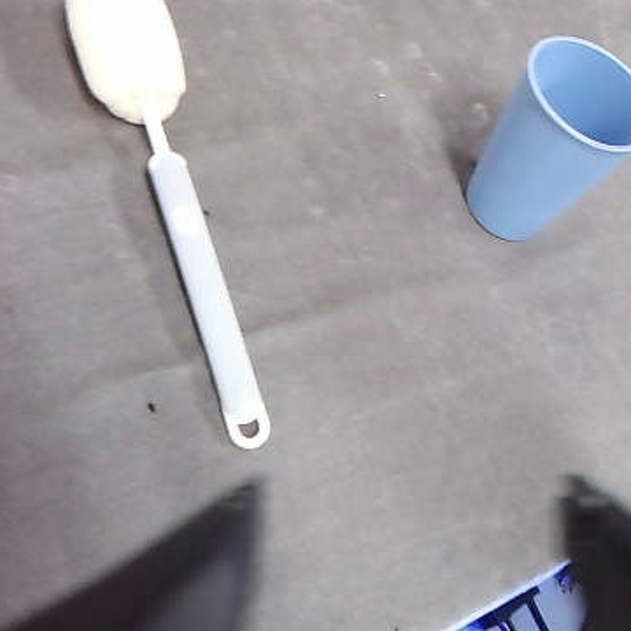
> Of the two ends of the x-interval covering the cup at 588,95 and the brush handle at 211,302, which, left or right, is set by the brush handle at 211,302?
left
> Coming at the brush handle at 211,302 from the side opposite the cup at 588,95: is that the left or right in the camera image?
left
